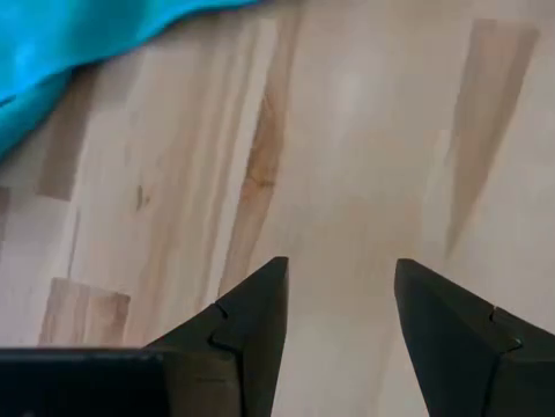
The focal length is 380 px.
Q1. what sideways move puts the gripper in line with the teal towel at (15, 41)? Use a full sentence.
A1. The side-to-side move that centers the gripper on the teal towel is 15.5 cm left.

Q2. Quick check: fingertips to the teal towel, along the approach axis, how far? Use a full sentence.
A2. The teal towel lies ahead of the gripper tips, along the gripper axis, by 9.9 cm.

